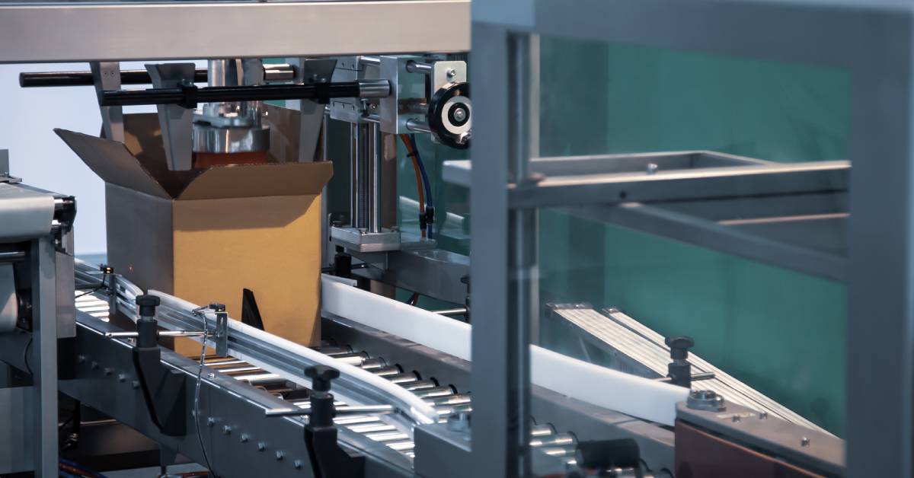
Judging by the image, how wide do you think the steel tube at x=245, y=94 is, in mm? approx. 27 mm
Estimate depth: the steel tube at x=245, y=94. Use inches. approx. 141.9 in
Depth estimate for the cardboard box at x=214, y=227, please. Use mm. approx. 3658 mm
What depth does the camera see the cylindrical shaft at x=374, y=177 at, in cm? approx. 408.2 cm
